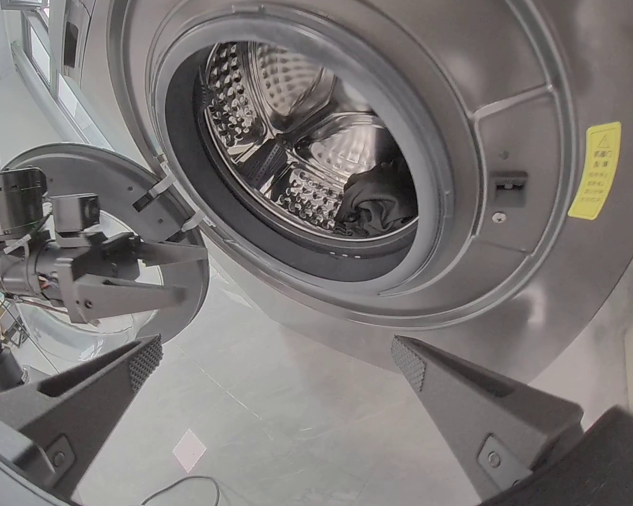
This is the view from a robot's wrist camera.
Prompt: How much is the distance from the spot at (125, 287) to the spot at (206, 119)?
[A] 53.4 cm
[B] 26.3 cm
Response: [B]

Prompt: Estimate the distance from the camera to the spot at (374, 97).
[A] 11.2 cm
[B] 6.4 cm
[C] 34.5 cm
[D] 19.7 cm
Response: [A]

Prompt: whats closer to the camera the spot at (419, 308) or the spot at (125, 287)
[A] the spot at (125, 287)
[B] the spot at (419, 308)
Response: [A]

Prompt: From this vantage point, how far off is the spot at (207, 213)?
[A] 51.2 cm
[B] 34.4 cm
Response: [B]

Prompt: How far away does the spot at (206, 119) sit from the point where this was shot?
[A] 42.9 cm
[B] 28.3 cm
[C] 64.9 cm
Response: [B]

